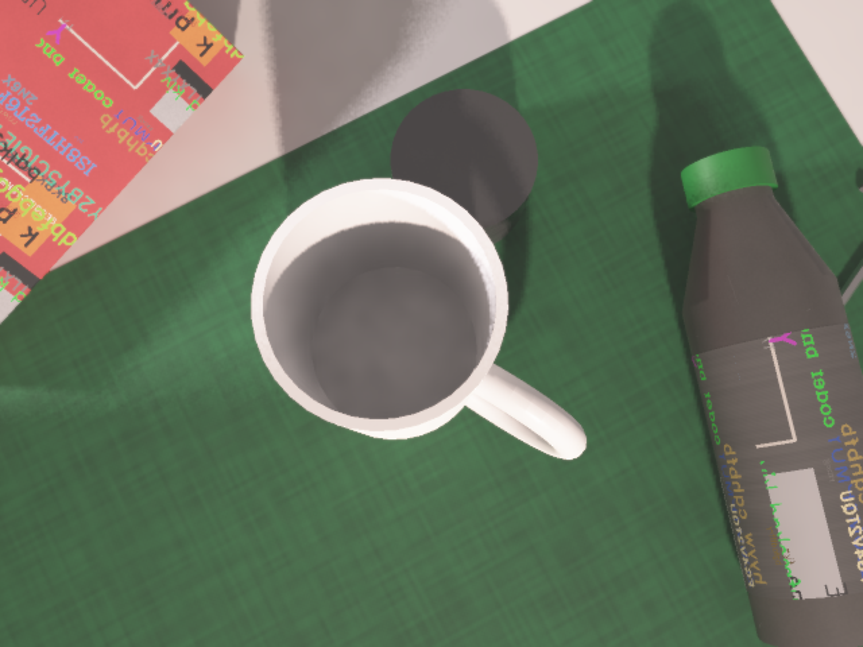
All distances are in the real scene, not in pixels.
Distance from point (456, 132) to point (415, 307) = 6.5 centimetres
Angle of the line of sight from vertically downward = 9°
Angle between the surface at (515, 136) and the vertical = 90°
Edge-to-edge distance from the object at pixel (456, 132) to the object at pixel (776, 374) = 5.1 centimetres
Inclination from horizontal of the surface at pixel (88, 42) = 28°
